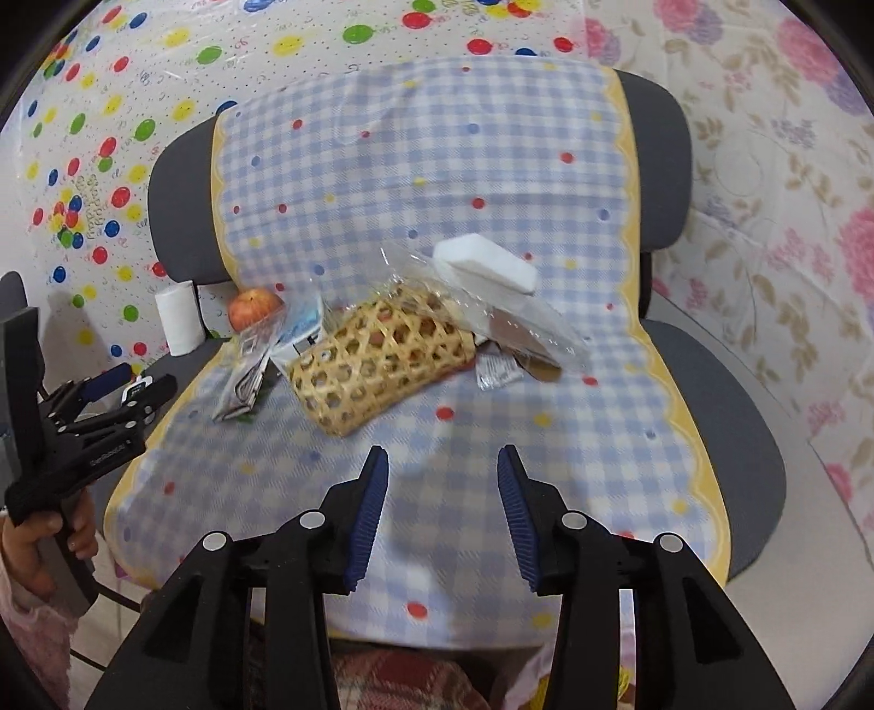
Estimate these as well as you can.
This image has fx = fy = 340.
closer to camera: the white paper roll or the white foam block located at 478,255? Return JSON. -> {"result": "white foam block"}
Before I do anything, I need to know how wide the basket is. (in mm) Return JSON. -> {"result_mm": 80}
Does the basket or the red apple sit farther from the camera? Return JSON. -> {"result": "red apple"}
